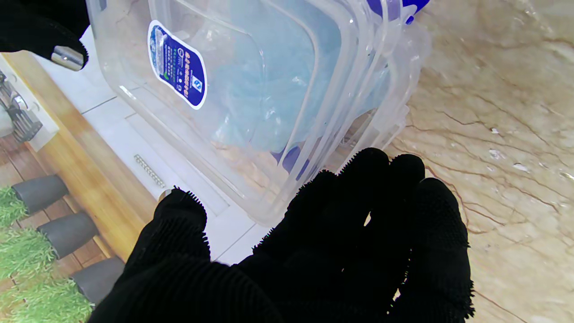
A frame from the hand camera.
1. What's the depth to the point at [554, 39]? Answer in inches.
That's 4.3 in.
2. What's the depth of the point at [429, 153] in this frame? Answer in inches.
6.9 in or so.
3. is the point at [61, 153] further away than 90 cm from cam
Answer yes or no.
No.
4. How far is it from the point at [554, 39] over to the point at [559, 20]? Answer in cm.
About 0.8 cm apart.
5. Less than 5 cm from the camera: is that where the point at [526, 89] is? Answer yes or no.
No.
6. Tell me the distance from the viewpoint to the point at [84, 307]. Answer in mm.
It's 265 mm away.
